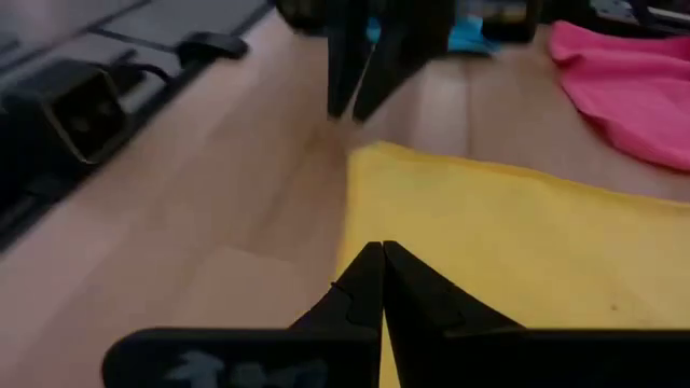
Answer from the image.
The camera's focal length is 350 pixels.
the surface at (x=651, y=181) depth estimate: 26.4 cm
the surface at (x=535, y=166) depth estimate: 26.0 cm
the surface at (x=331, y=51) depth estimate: 21.3 cm
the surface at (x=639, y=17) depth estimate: 43.5 cm
